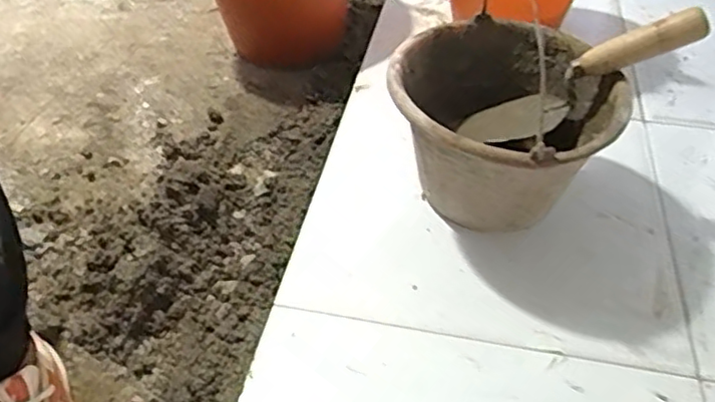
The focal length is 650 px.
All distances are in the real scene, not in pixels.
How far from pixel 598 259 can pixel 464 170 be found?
0.575 ft

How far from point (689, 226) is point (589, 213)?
0.115m

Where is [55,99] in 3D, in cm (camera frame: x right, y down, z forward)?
(-45.6, -15.3, 97.5)

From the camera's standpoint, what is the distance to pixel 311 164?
0.859 metres

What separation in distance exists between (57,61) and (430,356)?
80.1 centimetres

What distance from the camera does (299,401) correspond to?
574 millimetres

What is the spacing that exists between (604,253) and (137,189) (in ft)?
1.866

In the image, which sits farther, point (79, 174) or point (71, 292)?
point (79, 174)

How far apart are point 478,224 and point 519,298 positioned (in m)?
0.093

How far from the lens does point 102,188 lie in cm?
84.1

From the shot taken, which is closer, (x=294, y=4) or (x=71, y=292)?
(x=71, y=292)

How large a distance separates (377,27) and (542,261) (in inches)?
24.00

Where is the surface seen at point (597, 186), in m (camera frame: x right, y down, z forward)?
(0.286, -0.017, 0.781)

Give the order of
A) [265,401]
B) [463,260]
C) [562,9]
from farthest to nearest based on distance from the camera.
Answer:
[562,9]
[463,260]
[265,401]

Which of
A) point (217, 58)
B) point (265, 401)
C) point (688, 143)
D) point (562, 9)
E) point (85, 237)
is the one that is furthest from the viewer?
point (217, 58)

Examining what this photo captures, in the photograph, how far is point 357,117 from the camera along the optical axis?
2.959ft

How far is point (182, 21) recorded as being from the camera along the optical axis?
1.160 metres

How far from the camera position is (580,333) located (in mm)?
636

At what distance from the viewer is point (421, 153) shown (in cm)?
69.8

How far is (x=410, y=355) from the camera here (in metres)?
0.610

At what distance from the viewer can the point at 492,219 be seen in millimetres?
698

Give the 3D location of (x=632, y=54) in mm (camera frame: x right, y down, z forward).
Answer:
(288, -154, 683)

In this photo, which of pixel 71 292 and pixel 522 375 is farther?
pixel 71 292
